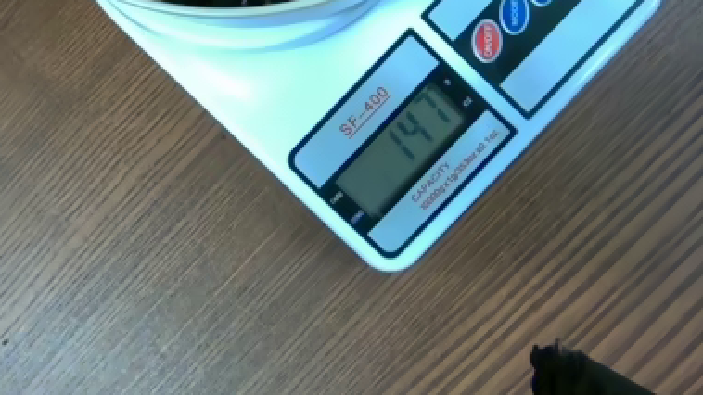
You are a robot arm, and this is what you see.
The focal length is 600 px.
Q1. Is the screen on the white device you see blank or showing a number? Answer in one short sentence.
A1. The screen is showing a number, 147.

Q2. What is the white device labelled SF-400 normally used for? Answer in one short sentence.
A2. It is used for weighing things.

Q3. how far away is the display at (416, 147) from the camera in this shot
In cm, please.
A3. About 22.8 cm.

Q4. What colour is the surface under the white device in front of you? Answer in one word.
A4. Brown

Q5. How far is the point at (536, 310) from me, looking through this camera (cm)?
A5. About 25.0 cm from the camera.

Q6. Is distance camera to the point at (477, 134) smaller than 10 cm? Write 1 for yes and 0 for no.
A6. 0

